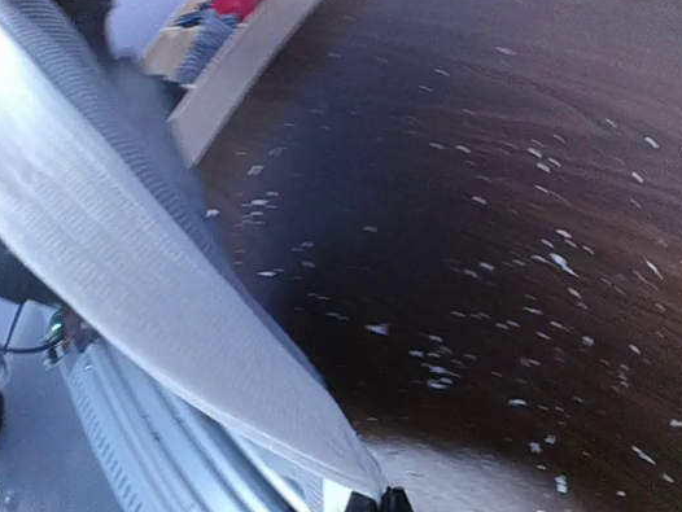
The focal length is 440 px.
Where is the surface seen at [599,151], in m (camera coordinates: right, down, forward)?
(0.147, -0.062, 0.216)

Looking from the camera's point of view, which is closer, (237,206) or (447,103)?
(447,103)

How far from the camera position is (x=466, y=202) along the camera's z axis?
0.252 meters

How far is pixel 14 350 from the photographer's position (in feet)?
1.909

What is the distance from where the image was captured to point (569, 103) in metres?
0.237

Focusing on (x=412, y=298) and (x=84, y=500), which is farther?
(x=84, y=500)

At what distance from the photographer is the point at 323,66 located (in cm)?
38.3

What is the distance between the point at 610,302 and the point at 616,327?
0.013 m

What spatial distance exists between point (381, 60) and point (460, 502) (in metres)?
0.326

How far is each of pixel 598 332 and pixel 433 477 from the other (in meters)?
0.111

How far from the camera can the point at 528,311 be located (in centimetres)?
20.9

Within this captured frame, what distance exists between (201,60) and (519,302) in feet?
1.280

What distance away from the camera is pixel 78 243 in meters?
0.077

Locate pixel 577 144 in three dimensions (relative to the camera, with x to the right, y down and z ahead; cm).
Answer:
(13.7, -6.6, 22.5)

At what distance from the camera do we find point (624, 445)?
159 mm

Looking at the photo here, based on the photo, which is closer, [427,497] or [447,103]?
[427,497]

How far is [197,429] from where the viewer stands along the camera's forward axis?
302 mm
